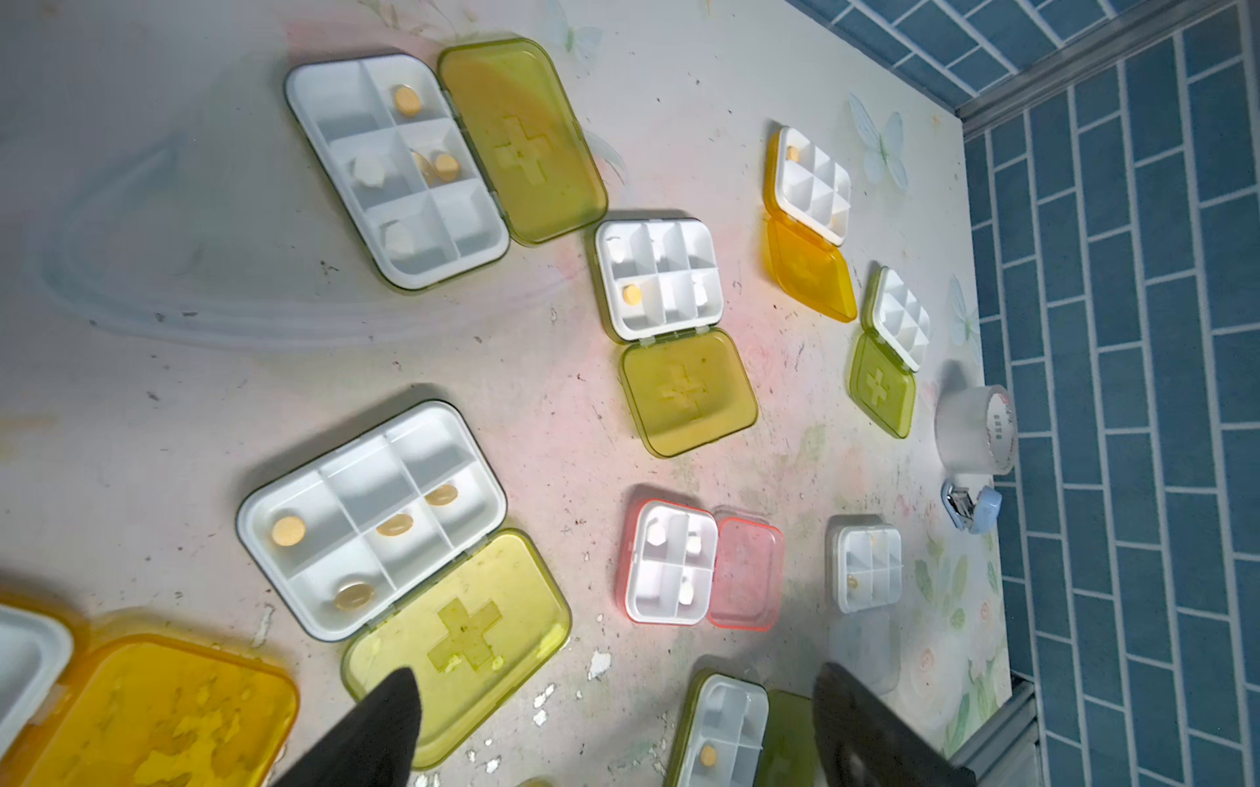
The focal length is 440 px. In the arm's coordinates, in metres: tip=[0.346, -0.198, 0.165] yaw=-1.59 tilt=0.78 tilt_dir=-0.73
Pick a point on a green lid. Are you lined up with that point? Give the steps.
Green lid: pixel (501, 80)
Spot straight below the gripper: (457, 558)
Offset right in the image ≈ 0.017 m
Offset up in the image ≈ 0.241 m
Image right, in the arm's axes = (cos(yaw), sin(yaw)) = (cos(-1.59), sin(-1.59)) = (-0.019, -1.000)
Image up, in the arm's axes = (-sin(yaw), cos(yaw)) = (1.000, -0.019)
Move = offset right × image right + offset up × image up = 0.017 × (-0.019, -1.000) + 0.241 × (1.000, -0.019) = (0.241, -0.022) m
New position = tip + move = (0.346, -0.198) + (0.241, -0.022) = (0.587, -0.220) m
Length of the move = √(0.241² + (-0.022)²) = 0.242 m
Lined up (within 0.02 m)? 0.242 ≥ 0.02, so no
